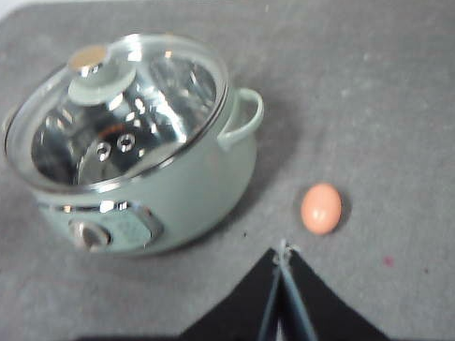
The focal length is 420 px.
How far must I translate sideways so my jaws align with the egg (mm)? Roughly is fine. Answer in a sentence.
In the left-right direction, the egg is displaced from the claw by 37 mm right.
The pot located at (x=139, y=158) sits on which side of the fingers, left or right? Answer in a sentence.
From the hand's current position, the pot is to the left.
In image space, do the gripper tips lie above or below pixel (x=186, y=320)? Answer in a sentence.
The gripper tips appear above pixel (x=186, y=320) in the picture.
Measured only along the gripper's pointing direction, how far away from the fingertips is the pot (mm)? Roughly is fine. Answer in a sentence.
Projected onto the approach axis, the distance from the fingertips to the pot comes to 384 mm.
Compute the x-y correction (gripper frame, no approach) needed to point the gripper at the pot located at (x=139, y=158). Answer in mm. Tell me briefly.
Move 182 mm left and 99 mm down.
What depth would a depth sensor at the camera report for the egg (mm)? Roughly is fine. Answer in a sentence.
The z-distance from the camera to the egg is 436 mm.
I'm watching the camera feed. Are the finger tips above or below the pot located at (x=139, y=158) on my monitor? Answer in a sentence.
In the photo, the finger tips are below the pot located at (x=139, y=158).
